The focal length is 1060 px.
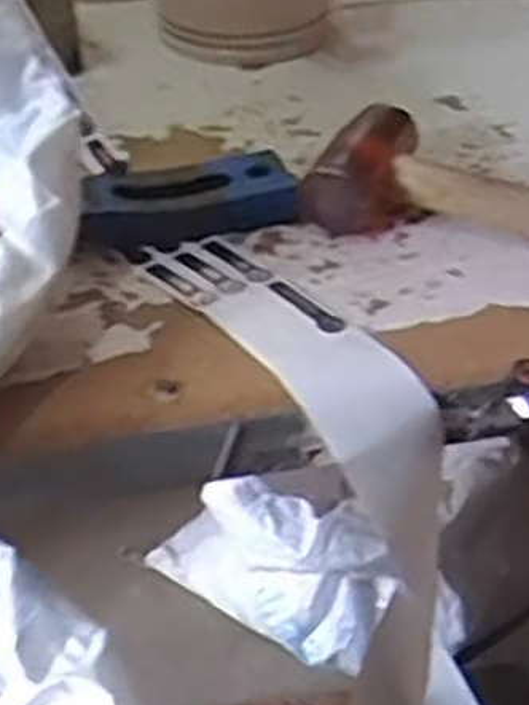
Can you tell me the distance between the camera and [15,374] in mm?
521

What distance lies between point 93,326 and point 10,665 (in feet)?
0.57

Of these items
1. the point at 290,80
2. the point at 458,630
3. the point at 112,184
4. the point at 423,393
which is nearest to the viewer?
the point at 423,393

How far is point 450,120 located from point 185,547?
0.73 meters

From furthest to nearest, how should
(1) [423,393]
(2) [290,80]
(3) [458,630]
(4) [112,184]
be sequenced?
(3) [458,630]
(2) [290,80]
(4) [112,184]
(1) [423,393]

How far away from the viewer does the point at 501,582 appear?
1.18 meters

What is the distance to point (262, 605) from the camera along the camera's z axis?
119.8 centimetres

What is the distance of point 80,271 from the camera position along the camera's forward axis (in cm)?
59.5

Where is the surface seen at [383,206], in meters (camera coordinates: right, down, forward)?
(0.073, -0.088, 0.652)

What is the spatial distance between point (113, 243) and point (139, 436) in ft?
0.49

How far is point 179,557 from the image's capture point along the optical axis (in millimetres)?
1311

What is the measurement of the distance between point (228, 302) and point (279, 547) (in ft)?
1.80

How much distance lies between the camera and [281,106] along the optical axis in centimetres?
76.6

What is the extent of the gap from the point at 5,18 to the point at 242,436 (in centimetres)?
23.2

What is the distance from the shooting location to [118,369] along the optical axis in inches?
20.85

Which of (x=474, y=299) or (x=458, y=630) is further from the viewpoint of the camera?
(x=458, y=630)

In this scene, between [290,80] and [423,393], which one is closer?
[423,393]

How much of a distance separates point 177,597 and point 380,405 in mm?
876

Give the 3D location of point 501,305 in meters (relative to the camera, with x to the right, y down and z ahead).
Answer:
(0.128, -0.025, 0.568)

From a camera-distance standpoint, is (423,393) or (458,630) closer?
(423,393)

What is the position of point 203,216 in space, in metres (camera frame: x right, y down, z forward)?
(-0.035, -0.078, 0.631)

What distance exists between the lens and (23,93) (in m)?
0.55

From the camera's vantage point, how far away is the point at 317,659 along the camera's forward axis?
1151mm
